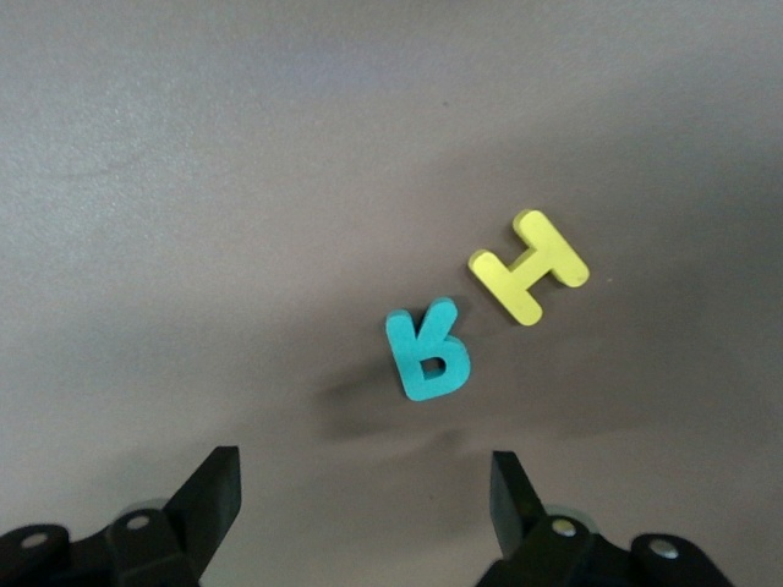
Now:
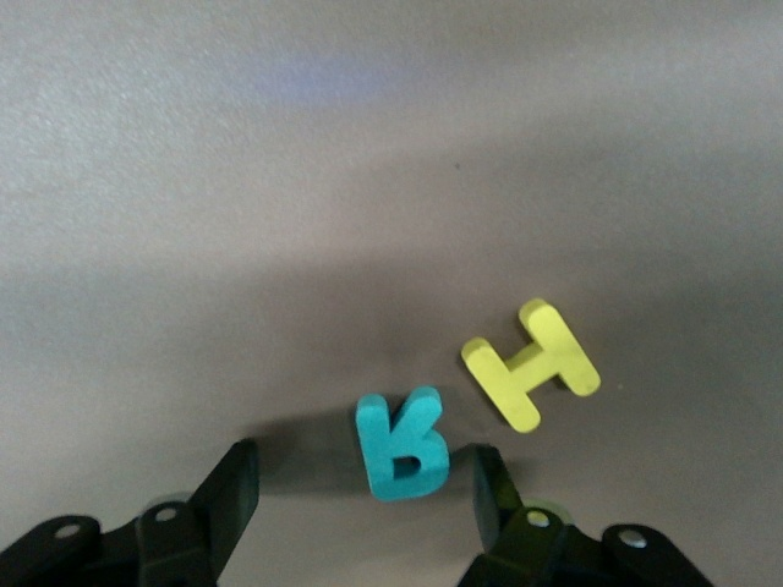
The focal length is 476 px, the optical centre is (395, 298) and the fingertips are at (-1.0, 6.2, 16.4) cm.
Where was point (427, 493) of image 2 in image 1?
[455, 389]
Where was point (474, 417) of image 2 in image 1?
[485, 319]
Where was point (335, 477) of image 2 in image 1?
[373, 383]
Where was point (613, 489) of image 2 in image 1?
[614, 371]
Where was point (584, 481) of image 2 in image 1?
[587, 365]
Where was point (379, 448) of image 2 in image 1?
[409, 353]
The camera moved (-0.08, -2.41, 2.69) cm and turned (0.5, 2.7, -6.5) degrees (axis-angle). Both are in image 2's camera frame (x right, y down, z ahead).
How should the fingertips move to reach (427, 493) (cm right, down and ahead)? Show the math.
In image 1: (455, 389)
Lens distortion: small
Without the rotation = (455, 389) rotated by (-0.5, -2.7, 6.5) degrees = (422, 398)
Parallax in y = 398 − 493 = -95 px
Pixels from centre = 398 − 298 = 100 px
Depth = (focal length × move down − pixels from centre × move ahead) ÷ parallax = (476 × (-2.41) − 100 × 2.69) ÷ (-95) = (-1147.16 − 269) ÷ (-95) = -1416.16 ÷ (-95) = 14.9 cm
Right of the camera = (x − centre x) × depth ÷ focal length = (427 − 395) × 14.9 ÷ 476 = 1.0 cm
Down from the camera = (y − centre y) × depth ÷ focal length = (493 − 298) × 14.9 ÷ 476 = 6.1 cm
From the fingertips = (right, down, depth) − fingertips = (1.0, 6.1, 14.9) − (-1.0, 6.2, 16.4) = (2.0, -0.1, -1.5) cm
If I closed now, would that point be between the fingertips? maybe
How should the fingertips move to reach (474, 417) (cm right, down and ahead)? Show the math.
In image 1: (485, 319)
Lens distortion: small
Without the rotation = (485, 319) rotated by (-0.5, -2.7, 6.5) degrees = (459, 332)
Parallax in y = 332 − 417 = -85 px
Pixels from centre = 332 − 298 = 34 px
Depth = (focal length × move down − pixels from centre × move ahead) ÷ parallax = (476 × (-2.41) − 34 × 2.69) ÷ (-85) = (-1147.16 − 91.46) ÷ (-85) = -1238.62 ÷ (-85) = 14.6 cm
Right of the camera = (x − centre x) × depth ÷ focal length = (474 − 395) × 14.6 ÷ 476 = 2.4 cm
Down from the camera = (y − centre y) × depth ÷ focal length = (417 − 298) × 14.6 ÷ 476 = 3.6 cm
From the fingertips = (right, down, depth) − fingertips = (2.4, 3.6, 14.6) − (-1.0, 6.2, 16.4) = (3.4, -2.6, -1.8) cm
If I closed now, would that point be between the fingertips? no
